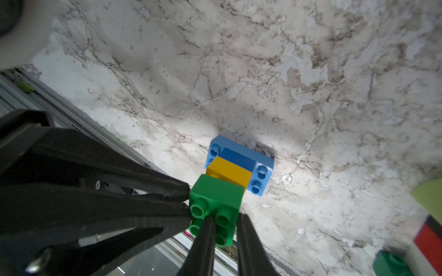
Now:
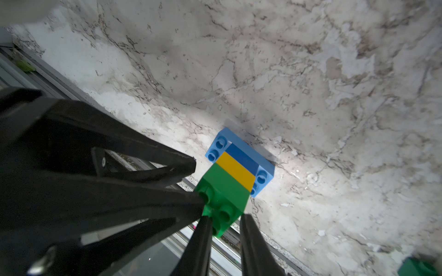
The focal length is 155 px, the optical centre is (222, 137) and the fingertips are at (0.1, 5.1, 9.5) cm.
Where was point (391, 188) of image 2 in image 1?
[356, 185]
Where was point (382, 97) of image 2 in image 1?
[338, 102]
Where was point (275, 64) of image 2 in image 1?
[243, 76]
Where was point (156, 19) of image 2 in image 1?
[138, 41]
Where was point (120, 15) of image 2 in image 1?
[106, 38]
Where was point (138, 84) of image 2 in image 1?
[126, 99]
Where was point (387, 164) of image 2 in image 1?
[350, 163]
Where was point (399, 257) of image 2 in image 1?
[372, 251]
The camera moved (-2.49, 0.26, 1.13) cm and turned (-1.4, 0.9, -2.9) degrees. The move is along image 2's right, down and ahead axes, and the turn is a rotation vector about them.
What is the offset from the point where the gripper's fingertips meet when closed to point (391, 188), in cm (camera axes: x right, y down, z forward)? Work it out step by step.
Same point in image 1: (356, 185)
Lens distortion: small
Without the rotation = (356, 185) rotated by (1.4, -0.9, 2.9) degrees = (348, 187)
Shift in x = 348 - 391 = -43 px
Pixels from centre = 348 - 222 = 126 px
Depth = (focal length * move right - pixels from centre * move ahead) / shift = (155 * (-2.49) - 126 * 1.13) / (-43) = (-385.95 - 142.38) / (-43) = -528.33 / (-43) = 12.3 cm
Right of the camera ≈ 13.5 cm
Down from the camera ≈ 3.8 cm
Offset = (right, down, depth) - fingertips = (13.5, 3.8, 12.3) - (0.1, 5.1, 9.5) = (13.4, -1.3, 2.8) cm
Between the fingers? no
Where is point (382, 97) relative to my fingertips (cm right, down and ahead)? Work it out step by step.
Same point in image 1: (338, 102)
Lens distortion: small
Without the rotation = (338, 102) rotated by (1.4, -0.9, 2.9) degrees = (337, 104)
Shift in x = 337 - 382 = -45 px
Pixels from centre = 337 - 222 = 115 px
Depth = (focal length * move right - pixels from centre * move ahead) / shift = (155 * (-2.49) - 115 * 1.13) / (-45) = (-385.95 - 129.95) / (-45) = -515.9 / (-45) = 11.5 cm
Right of the camera ≈ 11.9 cm
Down from the camera ≈ -2.7 cm
Offset = (right, down, depth) - fingertips = (11.9, -2.7, 11.5) - (0.1, 5.1, 9.5) = (11.8, -7.8, 2.0) cm
Between the fingers? no
